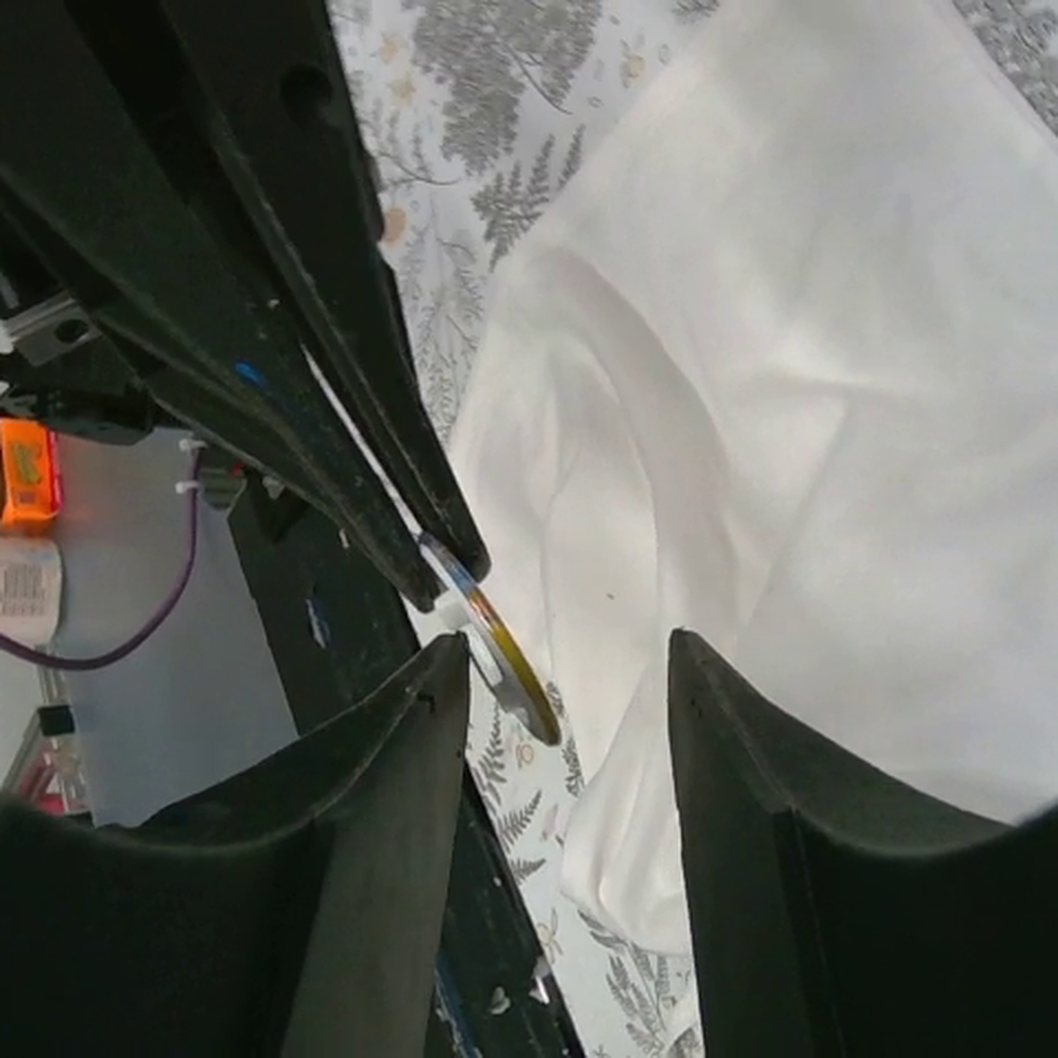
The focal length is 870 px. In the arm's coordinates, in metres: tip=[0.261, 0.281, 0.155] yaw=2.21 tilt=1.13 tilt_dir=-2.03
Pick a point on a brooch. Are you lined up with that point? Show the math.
Brooch: at (494, 640)
Spot straight below the gripper: (568, 649)
Gap right in the image ≈ 0.002 m
Gap up in the image ≈ 0.003 m
Image right, in the arm's axes = (cos(yaw), sin(yaw)) = (cos(2.21), sin(2.21)) = (-0.597, 0.803)
Image up, in the arm's axes = (-sin(yaw), cos(yaw)) = (-0.803, -0.597)
Move = gap right × image right + gap up × image up = 0.002 × (-0.597, 0.803) + 0.003 × (-0.803, -0.597) = (-0.004, 0.000) m
Goal = tip + move = (0.261, 0.281) + (-0.004, 0.000) = (0.257, 0.281) m
Distance to move = √((-0.004)² + 0.000²) = 0.004 m
Lined up (within 0.02 m)? 0.004 < 0.02, so yes
